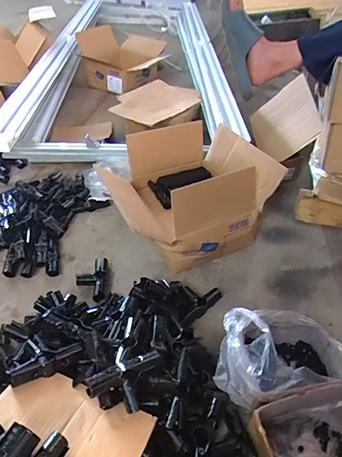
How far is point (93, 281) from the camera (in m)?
0.96
